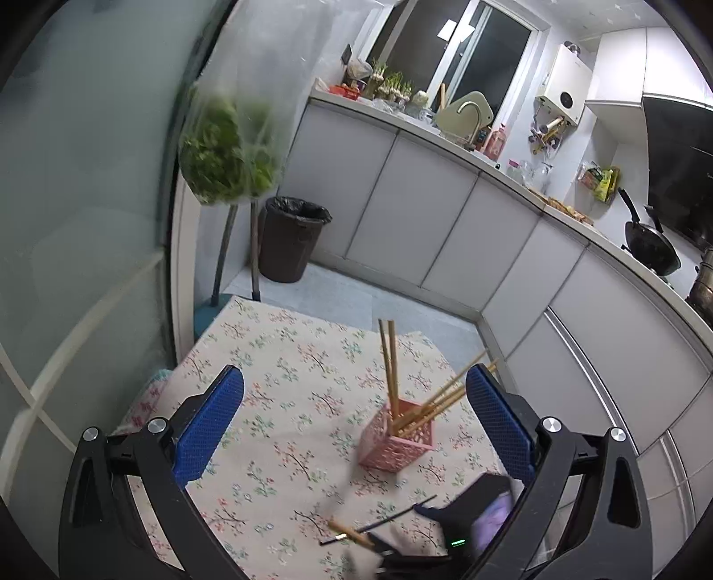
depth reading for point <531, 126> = 130.1 centimetres.
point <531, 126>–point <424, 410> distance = 190.5 centimetres.
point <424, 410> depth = 35.9 centimetres.
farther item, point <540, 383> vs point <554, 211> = Point <554, 211>.
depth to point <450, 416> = 47.7 centimetres.
